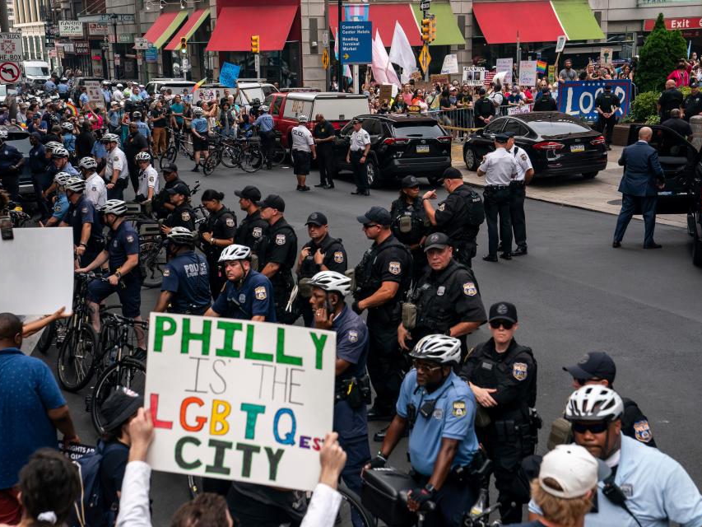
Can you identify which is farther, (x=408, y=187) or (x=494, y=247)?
(x=494, y=247)

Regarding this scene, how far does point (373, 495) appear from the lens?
4763 millimetres

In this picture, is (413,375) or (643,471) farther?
(413,375)

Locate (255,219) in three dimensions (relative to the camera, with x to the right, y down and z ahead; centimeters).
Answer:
(-102, -47, 956)

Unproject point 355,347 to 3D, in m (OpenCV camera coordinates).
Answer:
(0.03, 0.56, 5.98)

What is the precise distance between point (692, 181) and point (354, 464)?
954 cm

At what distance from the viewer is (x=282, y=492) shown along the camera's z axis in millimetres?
4919

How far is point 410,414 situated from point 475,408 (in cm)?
37

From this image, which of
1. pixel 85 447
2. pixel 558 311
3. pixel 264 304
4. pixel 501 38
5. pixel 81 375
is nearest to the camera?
pixel 85 447

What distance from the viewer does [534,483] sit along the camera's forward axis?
353 cm

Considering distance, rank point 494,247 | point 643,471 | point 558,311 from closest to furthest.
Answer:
point 643,471 → point 558,311 → point 494,247

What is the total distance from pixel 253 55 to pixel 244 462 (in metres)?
47.6

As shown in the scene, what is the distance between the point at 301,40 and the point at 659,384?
131 ft

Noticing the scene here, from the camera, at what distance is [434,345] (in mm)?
4910

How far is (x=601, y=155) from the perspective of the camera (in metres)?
19.9

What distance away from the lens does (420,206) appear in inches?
403

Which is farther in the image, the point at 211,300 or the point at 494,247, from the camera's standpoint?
the point at 494,247

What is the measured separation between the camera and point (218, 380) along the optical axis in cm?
412

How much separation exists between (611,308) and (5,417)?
7975 millimetres

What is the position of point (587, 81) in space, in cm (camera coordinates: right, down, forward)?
(613, -471, 2321)

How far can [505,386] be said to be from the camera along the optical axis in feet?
17.7

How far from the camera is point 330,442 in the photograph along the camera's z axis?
374 cm

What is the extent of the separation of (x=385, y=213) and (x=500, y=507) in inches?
129
